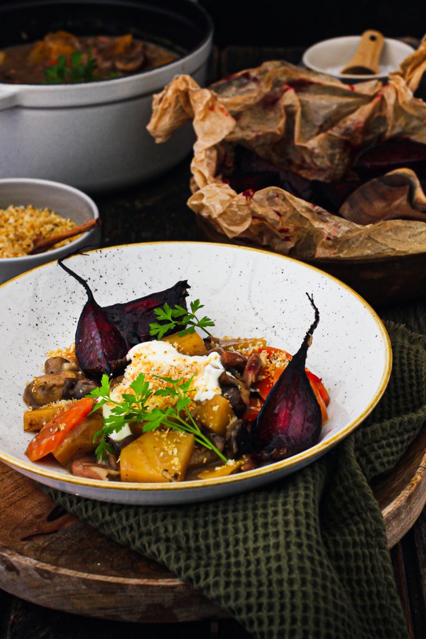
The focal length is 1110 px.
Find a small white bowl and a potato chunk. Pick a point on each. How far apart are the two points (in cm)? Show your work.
Small white bowl: pixel (345, 51), depth ≈ 123.6 cm
Potato chunk: pixel (157, 457), depth ≈ 63.8 cm
Gap across the image ≈ 41.7 cm
Depth gap = 123.6 - 63.8 = 59.8 cm
Straight-line distance = √(gap across the image² + depth gap²) = √(41.7² + 59.8²) = 72.9 cm
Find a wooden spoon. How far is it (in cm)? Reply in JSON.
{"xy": [62, 236], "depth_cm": 87.6}
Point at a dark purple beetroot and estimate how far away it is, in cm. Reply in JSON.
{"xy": [289, 409], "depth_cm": 65.5}
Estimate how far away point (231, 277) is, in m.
0.818
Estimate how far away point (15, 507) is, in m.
0.669
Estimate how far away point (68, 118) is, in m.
0.974
